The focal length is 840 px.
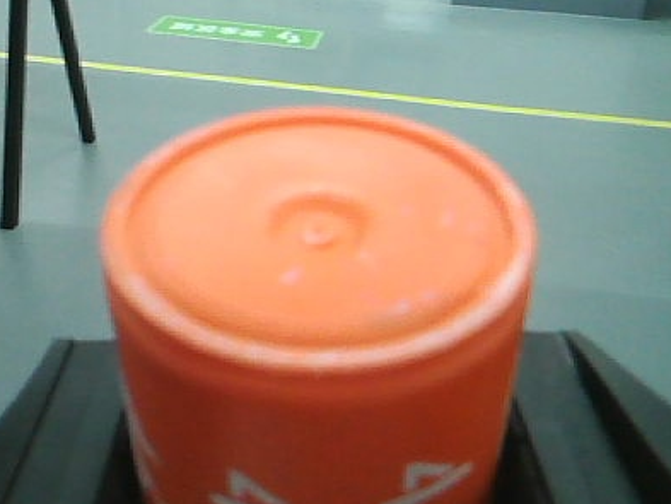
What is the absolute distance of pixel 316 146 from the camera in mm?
91

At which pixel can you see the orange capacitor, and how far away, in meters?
[315,243], 0.081 meters

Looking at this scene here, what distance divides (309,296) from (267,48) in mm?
3498

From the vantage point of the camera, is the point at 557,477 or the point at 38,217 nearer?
the point at 557,477

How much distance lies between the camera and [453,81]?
3242 millimetres

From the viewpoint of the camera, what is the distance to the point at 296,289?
0.08 metres

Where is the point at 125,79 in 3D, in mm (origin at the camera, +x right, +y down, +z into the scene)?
(-777, -638, 3064)

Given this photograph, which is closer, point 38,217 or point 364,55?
point 38,217

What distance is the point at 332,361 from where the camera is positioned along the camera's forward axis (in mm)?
72

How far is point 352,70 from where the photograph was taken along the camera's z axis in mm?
3290

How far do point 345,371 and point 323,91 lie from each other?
10.039 ft

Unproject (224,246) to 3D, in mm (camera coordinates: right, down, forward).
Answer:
(-10, 0, 80)

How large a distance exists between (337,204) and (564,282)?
2074 millimetres

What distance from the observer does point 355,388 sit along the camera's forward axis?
0.07 metres

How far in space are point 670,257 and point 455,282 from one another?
230.5 centimetres

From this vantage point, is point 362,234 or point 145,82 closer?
point 362,234

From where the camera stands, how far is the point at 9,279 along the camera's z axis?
1936 millimetres

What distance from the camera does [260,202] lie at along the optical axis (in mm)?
84
